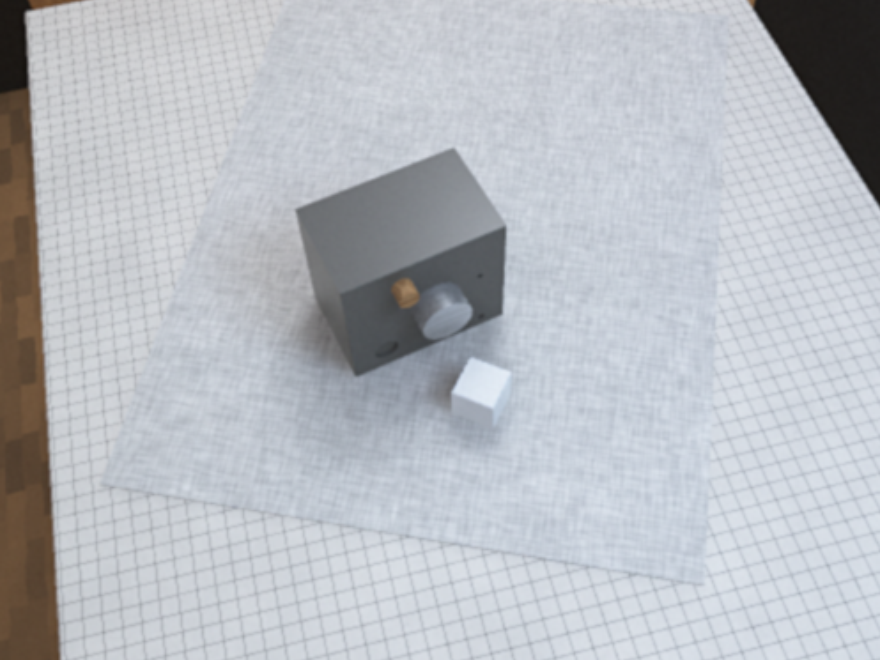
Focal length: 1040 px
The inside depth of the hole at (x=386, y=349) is 0.4 cm.
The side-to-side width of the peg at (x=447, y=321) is 3.7 cm.
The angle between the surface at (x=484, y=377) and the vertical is 90°.
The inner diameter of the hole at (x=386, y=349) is 1.8 cm.
